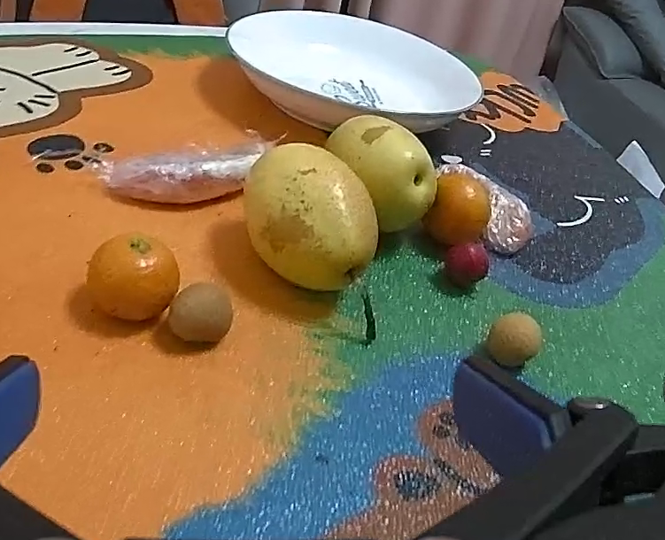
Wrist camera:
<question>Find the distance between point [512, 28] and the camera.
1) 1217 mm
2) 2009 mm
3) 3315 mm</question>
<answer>2</answer>
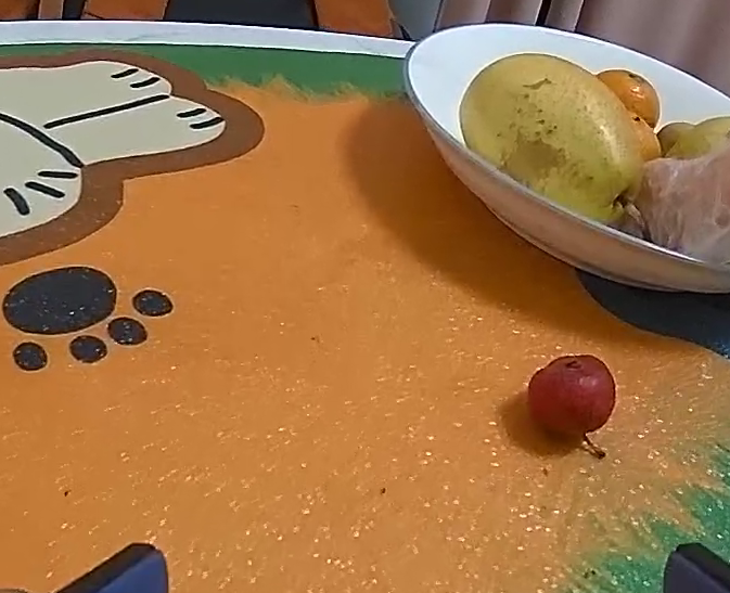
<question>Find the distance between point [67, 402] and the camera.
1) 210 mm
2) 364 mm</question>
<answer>1</answer>
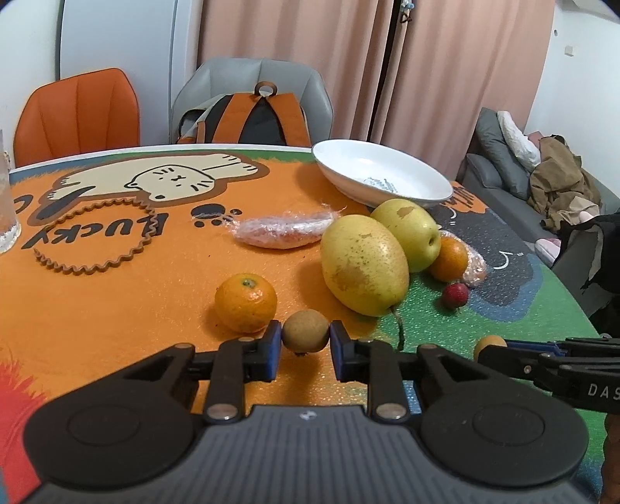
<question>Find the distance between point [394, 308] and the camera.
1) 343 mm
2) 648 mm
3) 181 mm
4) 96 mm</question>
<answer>3</answer>
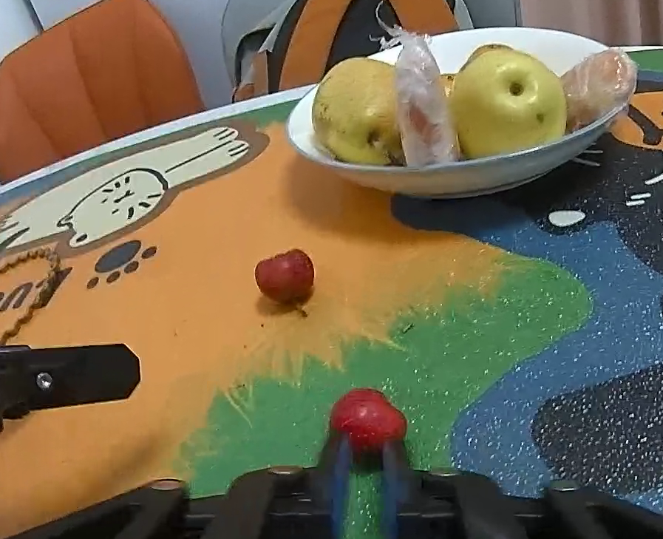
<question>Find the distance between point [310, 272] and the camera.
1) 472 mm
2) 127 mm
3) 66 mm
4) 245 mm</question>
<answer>4</answer>
